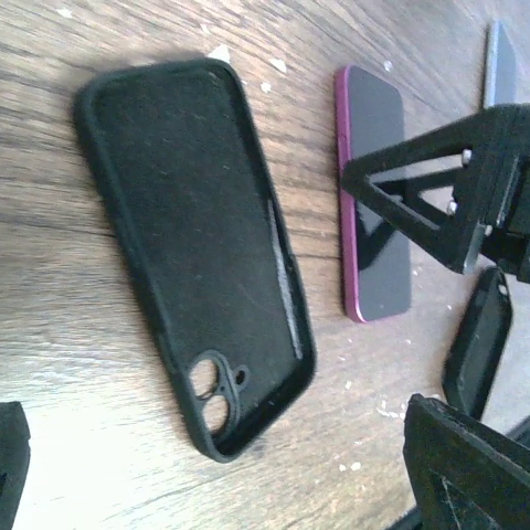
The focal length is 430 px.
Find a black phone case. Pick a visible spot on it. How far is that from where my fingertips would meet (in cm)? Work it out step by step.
Where the fingertips would meet: at (215, 426), depth ≈ 9.5 cm
Black phone case: at (168, 137), depth ≈ 16.0 cm
Forward = object depth − fingertip depth = 16.0 − 9.5 = 6.5 cm
Right of the fingertips ≈ -1.7 cm
Down from the fingertips ≈ -8.3 cm
Distance = √(forward² + right² + down²) = √(6.5² + (-1.7)² + (-8.3)²) = 10.7 cm
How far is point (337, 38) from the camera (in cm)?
24.4
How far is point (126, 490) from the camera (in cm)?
15.4
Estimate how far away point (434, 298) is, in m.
0.336
